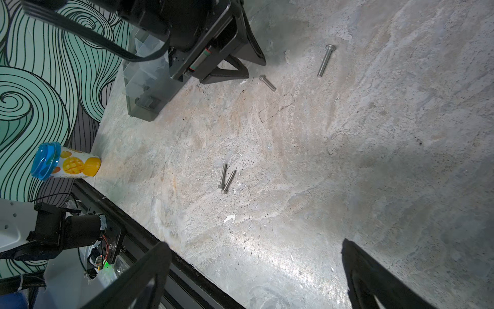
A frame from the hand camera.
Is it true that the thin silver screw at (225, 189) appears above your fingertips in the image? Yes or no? Yes.
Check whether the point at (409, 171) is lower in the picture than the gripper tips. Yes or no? No.
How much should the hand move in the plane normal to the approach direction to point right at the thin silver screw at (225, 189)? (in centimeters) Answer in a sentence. To center the thin silver screw at (225, 189) on the tool axis, the gripper moves 3.9 centimeters left and 7.3 centimeters down.
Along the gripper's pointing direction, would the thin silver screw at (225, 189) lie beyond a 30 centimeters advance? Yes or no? no
